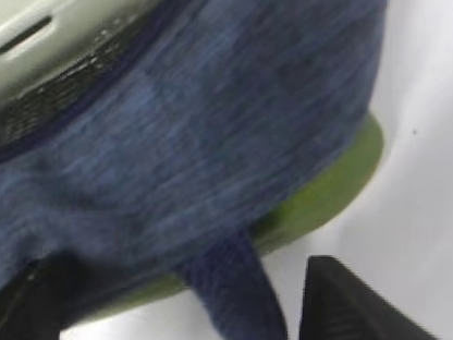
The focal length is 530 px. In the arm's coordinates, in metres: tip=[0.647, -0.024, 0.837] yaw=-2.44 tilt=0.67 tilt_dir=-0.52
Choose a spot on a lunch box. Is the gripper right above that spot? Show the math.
Lunch box: at (9, 27)
Where the gripper would land: (198, 291)
Gap right in the image ≈ -0.044 m
Gap up in the image ≈ 0.069 m
Image right, in the arm's axes = (cos(yaw), sin(yaw)) = (cos(-2.44), sin(-2.44)) = (-0.764, -0.645)
Image up, in the arm's axes = (-sin(yaw), cos(yaw)) = (0.645, -0.764)
Move = gap right · image right + gap up · image up = -0.044 · (-0.764, -0.645) + 0.069 · (0.645, -0.764) = (0.078, -0.024) m
Goal = tip + move = (0.647, -0.024) + (0.078, -0.024) = (0.725, -0.048) m
Distance to move = √(0.078² + (-0.024)²) = 0.082 m
Lined up (within 0.02 m)? 0.082 ≥ 0.02, so no
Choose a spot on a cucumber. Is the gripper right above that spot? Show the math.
Cucumber: at (329, 195)
Where the gripper would land: (198, 291)
Gap right in the image ≈ 0.035 m
Gap up in the image ≈ 0.026 m
Image right, in the arm's axes = (cos(yaw), sin(yaw)) = (cos(-2.44), sin(-2.44)) = (-0.764, -0.645)
Image up, in the arm's axes = (-sin(yaw), cos(yaw)) = (0.645, -0.764)
Move = gap right · image right + gap up · image up = 0.035 · (-0.764, -0.645) + 0.026 · (0.645, -0.764) = (-0.010, -0.042) m
Goal = tip + move = (0.647, -0.024) + (-0.010, -0.042) = (0.637, -0.066) m
Distance to move = √((-0.010)² + (-0.042)²) = 0.043 m
Lined up (within 0.02 m)? 0.043 ≥ 0.02, so no
